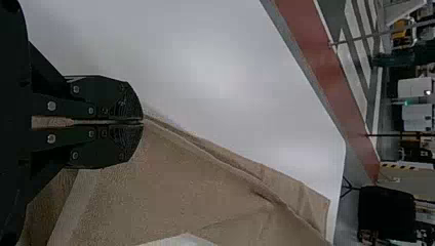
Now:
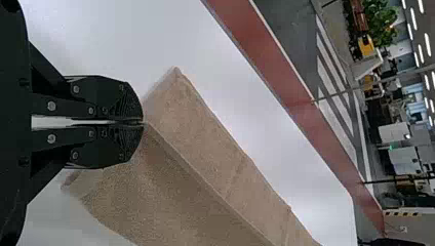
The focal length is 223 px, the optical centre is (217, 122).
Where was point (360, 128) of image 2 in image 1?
[378, 80]
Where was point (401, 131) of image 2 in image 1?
[422, 87]
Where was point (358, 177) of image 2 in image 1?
[363, 129]
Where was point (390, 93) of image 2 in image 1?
[423, 43]
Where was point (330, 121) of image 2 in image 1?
[347, 69]
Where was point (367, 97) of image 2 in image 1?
[395, 46]
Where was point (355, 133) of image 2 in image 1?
[371, 84]
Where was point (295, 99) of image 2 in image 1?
[312, 41]
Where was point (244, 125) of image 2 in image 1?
[219, 45]
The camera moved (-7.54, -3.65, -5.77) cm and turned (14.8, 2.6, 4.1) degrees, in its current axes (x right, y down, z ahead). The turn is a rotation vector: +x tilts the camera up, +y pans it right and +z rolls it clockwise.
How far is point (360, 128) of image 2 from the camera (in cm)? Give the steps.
In image 1: (378, 80)
Lens distortion: small
With the camera's turn undone = (378, 80) rotated by (-14.8, -2.6, -4.1) degrees = (359, 128)
Parallax in x = 359 - 360 = -1 px, too small to triangulate
Depth by eye ≈ 648.2 cm
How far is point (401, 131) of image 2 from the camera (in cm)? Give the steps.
In image 1: (422, 87)
Lens distortion: small
With the camera's turn undone = (422, 87) rotated by (-14.8, -2.6, -4.1) degrees = (401, 132)
Parallax in y = 132 - 131 = 1 px, too small to triangulate
Depth by eye ≈ 702.5 cm
